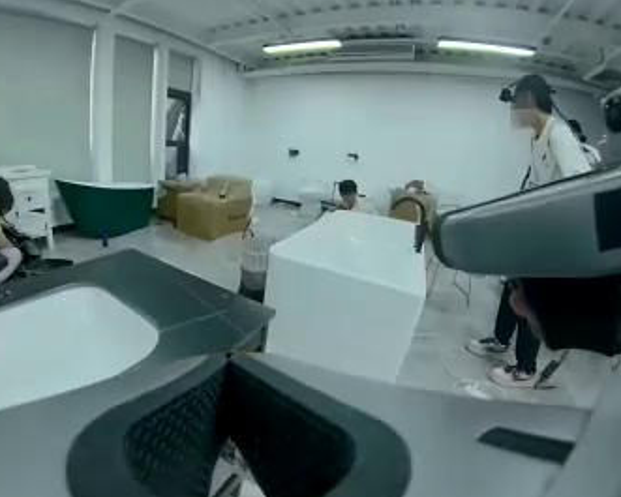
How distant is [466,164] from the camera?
14.901 ft

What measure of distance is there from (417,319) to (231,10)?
4.067 meters

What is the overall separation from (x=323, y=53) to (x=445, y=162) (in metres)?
2.752

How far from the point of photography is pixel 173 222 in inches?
136.52

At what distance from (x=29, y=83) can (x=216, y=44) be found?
2893 mm

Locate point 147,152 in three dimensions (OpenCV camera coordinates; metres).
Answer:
(-2.337, -1.415, 3.527)

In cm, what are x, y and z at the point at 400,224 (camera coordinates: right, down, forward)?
(76.9, -19.8, 248.9)

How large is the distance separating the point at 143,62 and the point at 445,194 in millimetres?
5140

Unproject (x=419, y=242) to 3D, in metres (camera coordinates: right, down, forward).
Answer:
(0.665, -0.028, 1.785)

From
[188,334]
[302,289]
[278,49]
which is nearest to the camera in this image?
[188,334]

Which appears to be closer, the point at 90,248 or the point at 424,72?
the point at 90,248

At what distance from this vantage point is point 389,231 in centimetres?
217.9

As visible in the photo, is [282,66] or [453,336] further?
[282,66]

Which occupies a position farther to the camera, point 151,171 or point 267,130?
point 267,130

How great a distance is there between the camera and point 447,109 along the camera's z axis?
4394 millimetres

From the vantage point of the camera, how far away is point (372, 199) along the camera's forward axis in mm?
5157

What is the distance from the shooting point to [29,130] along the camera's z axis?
6.044ft

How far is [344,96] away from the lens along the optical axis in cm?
482.4

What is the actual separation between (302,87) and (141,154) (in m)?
3.284

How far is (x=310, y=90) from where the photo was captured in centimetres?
495.8

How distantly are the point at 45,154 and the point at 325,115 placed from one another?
4552mm

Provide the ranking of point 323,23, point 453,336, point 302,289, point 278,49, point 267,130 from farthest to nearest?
1. point 267,130
2. point 278,49
3. point 323,23
4. point 453,336
5. point 302,289

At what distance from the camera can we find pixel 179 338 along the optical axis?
420mm
